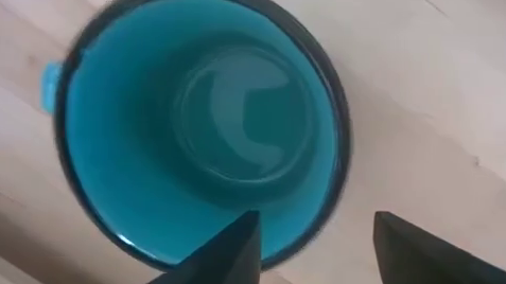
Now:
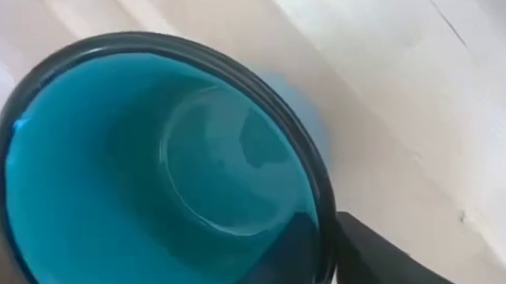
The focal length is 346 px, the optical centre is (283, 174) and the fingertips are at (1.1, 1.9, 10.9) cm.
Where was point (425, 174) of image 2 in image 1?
[436, 131]
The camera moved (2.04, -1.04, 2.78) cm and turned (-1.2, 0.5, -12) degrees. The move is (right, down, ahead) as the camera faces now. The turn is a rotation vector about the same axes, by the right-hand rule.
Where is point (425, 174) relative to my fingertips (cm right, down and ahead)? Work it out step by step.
Same point in image 1: (436, 131)
Lens distortion: small
Corrected for the turn = (436, 131) rotated by (1.2, -0.5, 12) degrees = (439, 156)
Shift in y = 156 - 174 = -18 px
Pixels from centre = 156 - 174 = -18 px
Depth = (focal length * move down - pixels from centre * move ahead) / shift = (346 * (-1.04) - (-18) * 2.78) / (-18) = (-359.84 - (-50.04)) / (-18) = -309.8 / (-18) = 17.2 cm
Right of the camera = (x - centre x) * depth / focal length = (425 - 283) * 17.2 / 346 = 7.1 cm
Down from the camera = (y - centre y) * depth / focal length = (174 - 174) * 17.2 / 346 = 0.0 cm
Offset = (right, down, depth) - fingertips = (7.1, 0.0, 17.2) - (1.1, 1.9, 10.9) = (6.0, -1.9, 6.3) cm
Between the fingers? no
